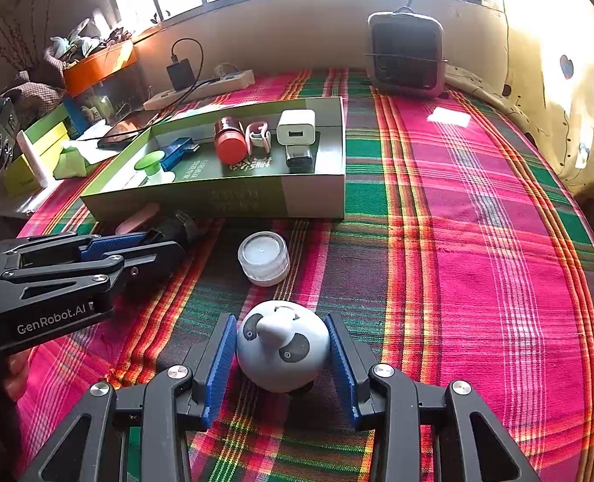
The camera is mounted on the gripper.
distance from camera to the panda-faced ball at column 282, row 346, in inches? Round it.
4 inches.
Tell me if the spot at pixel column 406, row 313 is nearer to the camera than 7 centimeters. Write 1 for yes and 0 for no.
0
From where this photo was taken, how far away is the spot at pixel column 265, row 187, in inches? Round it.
7 inches.
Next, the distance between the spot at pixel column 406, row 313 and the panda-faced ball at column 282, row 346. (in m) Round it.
0.07 meters.
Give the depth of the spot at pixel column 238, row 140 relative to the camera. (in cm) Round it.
23 centimeters.
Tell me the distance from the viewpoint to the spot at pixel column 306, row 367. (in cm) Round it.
10 centimeters.
